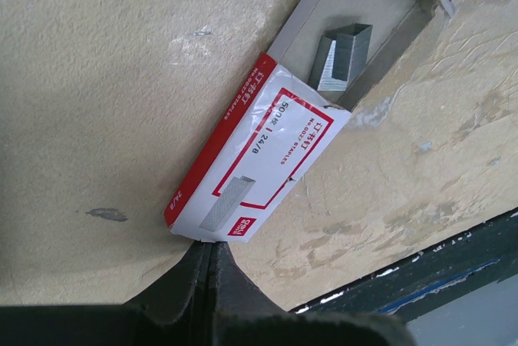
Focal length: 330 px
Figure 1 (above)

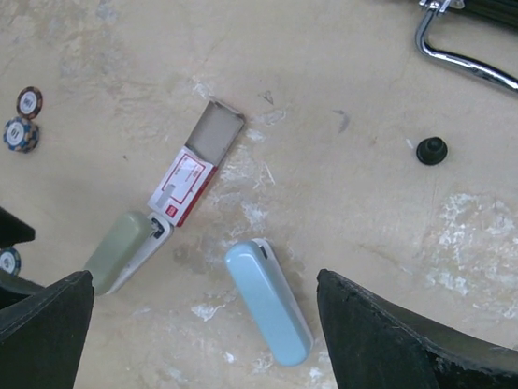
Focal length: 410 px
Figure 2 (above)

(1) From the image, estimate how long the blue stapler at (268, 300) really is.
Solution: ~10.4 centimeters.
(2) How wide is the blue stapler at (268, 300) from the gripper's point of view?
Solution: ~3.7 centimeters.
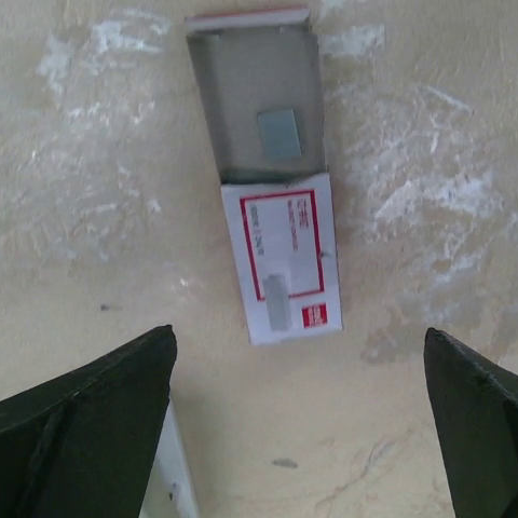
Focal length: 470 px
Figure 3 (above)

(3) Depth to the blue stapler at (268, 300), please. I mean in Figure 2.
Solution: ~31.0 centimeters.
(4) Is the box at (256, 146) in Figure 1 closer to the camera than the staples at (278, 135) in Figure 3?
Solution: Yes.
